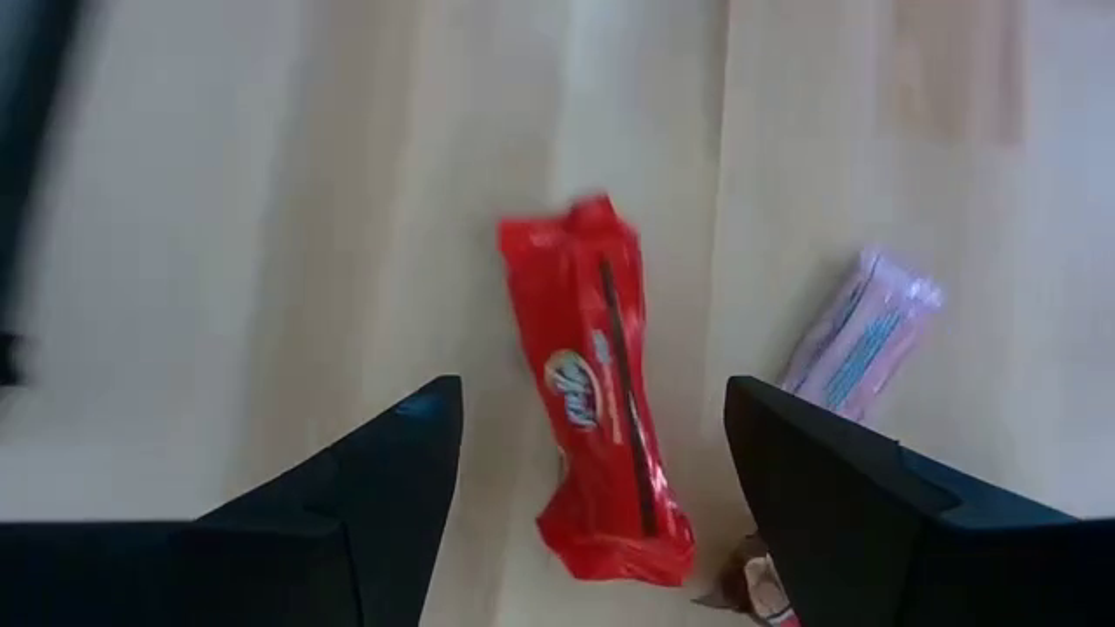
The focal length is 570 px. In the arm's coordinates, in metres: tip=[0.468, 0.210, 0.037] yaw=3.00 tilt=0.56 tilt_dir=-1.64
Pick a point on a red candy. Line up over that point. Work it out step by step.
Red candy: at (600, 413)
Where the gripper would land: (608, 414)
Error right in the picture: about -0.002 m
Error up in the picture: about 0.000 m
Picture right, in the arm's axes = (cos(yaw), sin(yaw)) = (cos(3.00), sin(3.00)) = (-0.990, 0.141)
Picture up, in the arm's axes = (-sin(yaw), cos(yaw)) = (-0.141, -0.990)
Move = error right * picture right + error up * picture up = -0.002 * (-0.990, 0.141) + 0.000 * (-0.141, -0.990) = (0.002, 0.000) m
New position = tip + move = (0.468, 0.210) + (0.002, 0.000) = (0.470, 0.210) m
Distance to move = sqrt(0.002^2 + 0.000^2) = 0.002 m
Lined up before the move (within 0.02 m)? 0.002 < 0.02, so yes
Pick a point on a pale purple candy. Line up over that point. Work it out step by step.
Pale purple candy: at (864, 331)
Where the gripper would land: (608, 414)
Error right in the picture: about 0.065 m
Error up in the picture: about 0.020 m
Picture right, in the arm's axes = (cos(yaw), sin(yaw)) = (cos(3.00), sin(3.00)) = (-0.990, 0.141)
Picture up, in the arm's axes = (-sin(yaw), cos(yaw)) = (-0.141, -0.990)
Move = error right * picture right + error up * picture up = 0.065 * (-0.990, 0.141) + 0.020 * (-0.141, -0.990) = (-0.067, -0.011) m
New position = tip + move = (0.468, 0.210) + (-0.067, -0.011) = (0.401, 0.199) m
Distance to move = sqrt((-0.067)^2 + (-0.011)^2) = 0.068 m
Lined up before the move (within 0.02 m)? 0.068 >= 0.02, so no
